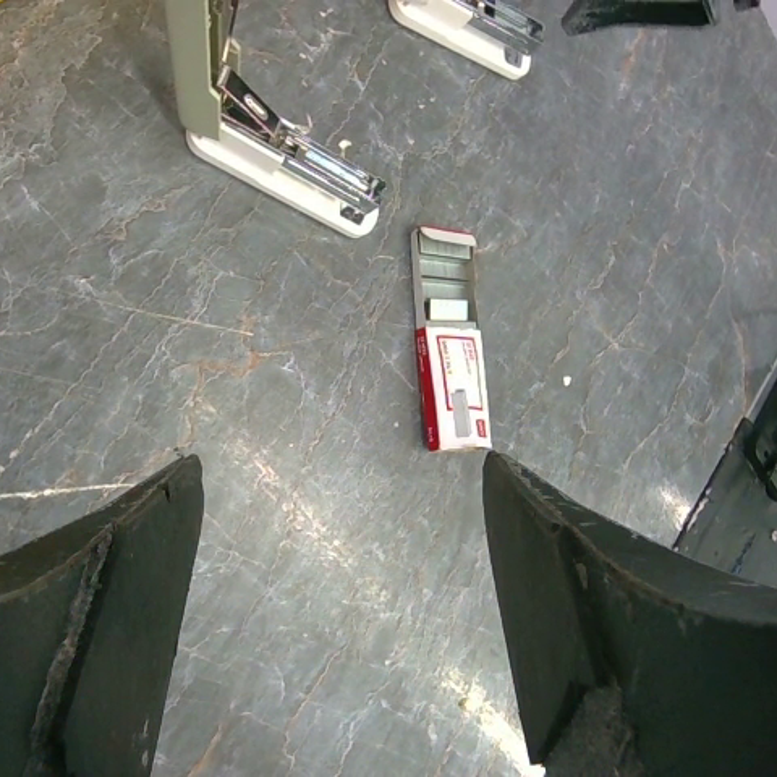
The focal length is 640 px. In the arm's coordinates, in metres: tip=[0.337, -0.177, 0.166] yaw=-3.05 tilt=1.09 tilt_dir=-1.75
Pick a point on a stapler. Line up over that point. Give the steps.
Stapler: pixel (233, 130)
Spot straight below the gripper: (186, 483)
Gap right in the image ≈ 0.007 m
Gap up in the image ≈ 0.158 m
Image right, in the arm's axes = (cos(yaw), sin(yaw)) = (cos(-3.05), sin(-3.05)) = (-0.996, -0.091)
Image up, in the arm's axes = (-sin(yaw), cos(yaw)) = (0.091, -0.996)
Move = gap right * image right + gap up * image up = 0.007 * (-0.996, -0.091) + 0.158 * (0.091, -0.996) = (0.007, -0.158) m
Goal = tip + move = (0.337, -0.177) + (0.007, -0.158) = (0.344, -0.335) m
Length of the move = sqrt(0.007^2 + (-0.158)^2) = 0.158 m
Already lined up (within 0.02 m)? 0.158 >= 0.02, so no
